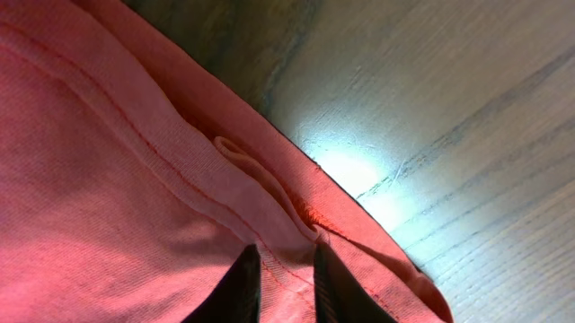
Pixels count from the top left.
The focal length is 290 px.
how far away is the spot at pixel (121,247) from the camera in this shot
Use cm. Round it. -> 10 cm
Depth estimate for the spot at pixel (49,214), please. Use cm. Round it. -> 9 cm
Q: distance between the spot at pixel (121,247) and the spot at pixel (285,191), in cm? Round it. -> 6 cm
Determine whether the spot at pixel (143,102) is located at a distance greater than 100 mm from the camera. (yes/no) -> no
